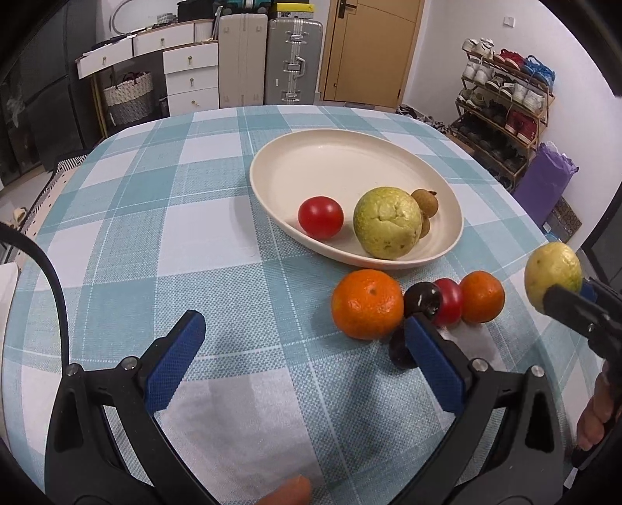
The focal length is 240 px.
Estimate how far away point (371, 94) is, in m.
2.277
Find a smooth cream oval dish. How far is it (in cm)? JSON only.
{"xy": [311, 163], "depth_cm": 26.7}
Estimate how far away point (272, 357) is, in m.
0.138
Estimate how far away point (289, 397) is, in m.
0.122
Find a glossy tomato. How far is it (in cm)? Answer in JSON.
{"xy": [321, 216], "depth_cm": 18.1}
